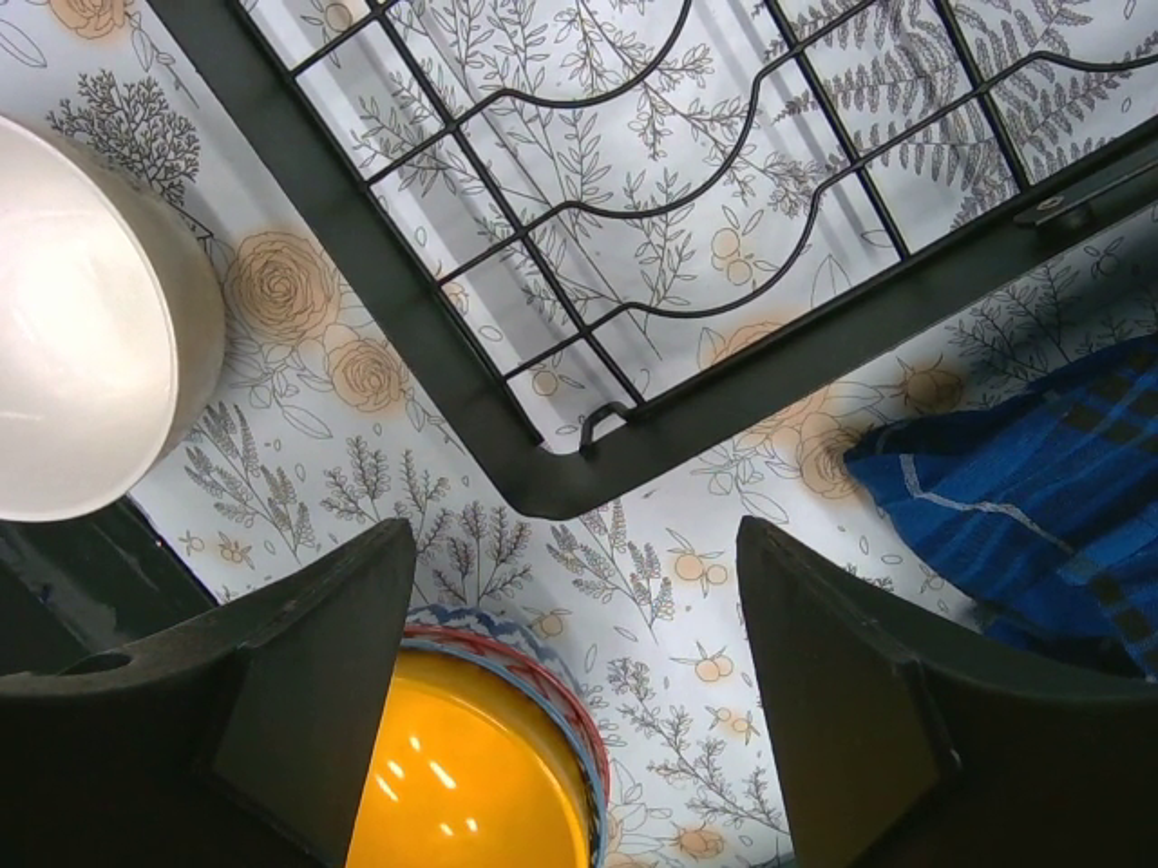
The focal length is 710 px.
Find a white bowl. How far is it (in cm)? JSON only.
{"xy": [111, 293], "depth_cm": 24.2}
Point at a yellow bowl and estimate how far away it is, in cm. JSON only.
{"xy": [476, 785], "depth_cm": 24.3}
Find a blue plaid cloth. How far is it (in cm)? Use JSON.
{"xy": [1023, 498], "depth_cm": 20.1}
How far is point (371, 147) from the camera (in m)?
0.23
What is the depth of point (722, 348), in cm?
24.3
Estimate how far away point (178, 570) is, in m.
0.29
